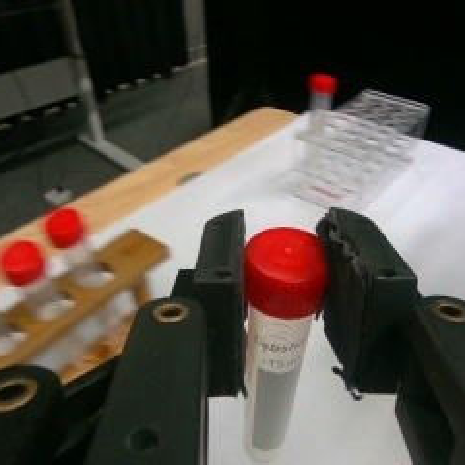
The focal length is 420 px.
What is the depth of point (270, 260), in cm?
9.0
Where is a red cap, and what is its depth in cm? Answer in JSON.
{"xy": [287, 268], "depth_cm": 8.9}
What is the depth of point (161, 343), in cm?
6.2
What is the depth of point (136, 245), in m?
0.273
